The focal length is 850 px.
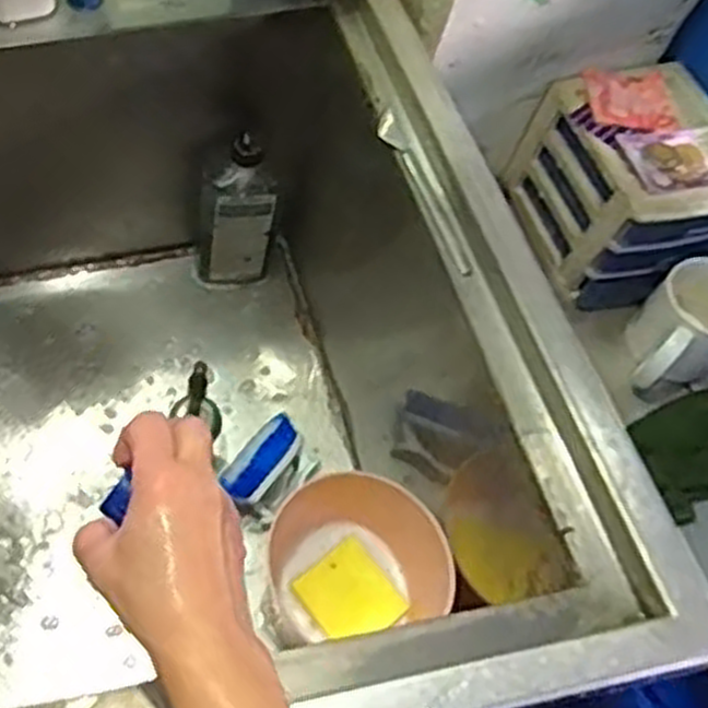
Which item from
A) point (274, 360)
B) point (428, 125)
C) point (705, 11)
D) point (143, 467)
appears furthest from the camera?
point (274, 360)

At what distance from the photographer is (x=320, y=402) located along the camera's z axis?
3.361ft

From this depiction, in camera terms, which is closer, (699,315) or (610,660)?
(610,660)

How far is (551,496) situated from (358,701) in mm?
182

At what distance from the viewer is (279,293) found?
3.539ft

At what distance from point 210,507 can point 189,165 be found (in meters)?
0.624

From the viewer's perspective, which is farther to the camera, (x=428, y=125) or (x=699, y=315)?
(x=699, y=315)

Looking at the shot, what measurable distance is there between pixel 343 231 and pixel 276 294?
0.376 feet

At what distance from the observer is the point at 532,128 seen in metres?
0.907

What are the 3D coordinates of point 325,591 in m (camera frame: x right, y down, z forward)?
(-0.033, 0.210, 0.835)

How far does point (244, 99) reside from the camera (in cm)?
89.0

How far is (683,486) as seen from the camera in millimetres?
845

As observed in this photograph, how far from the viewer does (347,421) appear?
104.2 centimetres

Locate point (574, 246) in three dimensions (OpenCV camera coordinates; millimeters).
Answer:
(213, -113, 914)

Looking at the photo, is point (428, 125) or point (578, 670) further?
point (428, 125)

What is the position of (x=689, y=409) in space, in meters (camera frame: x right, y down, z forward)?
(0.292, 0.041, 0.874)

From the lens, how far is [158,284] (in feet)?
3.440

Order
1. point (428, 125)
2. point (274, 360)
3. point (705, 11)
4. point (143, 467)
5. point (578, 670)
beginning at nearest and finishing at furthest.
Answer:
1. point (143, 467)
2. point (578, 670)
3. point (428, 125)
4. point (705, 11)
5. point (274, 360)

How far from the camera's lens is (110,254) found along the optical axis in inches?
40.95

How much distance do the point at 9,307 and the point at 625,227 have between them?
674 mm

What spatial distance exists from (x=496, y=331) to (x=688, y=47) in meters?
0.440

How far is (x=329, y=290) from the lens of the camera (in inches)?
43.62

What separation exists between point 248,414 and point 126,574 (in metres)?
0.569
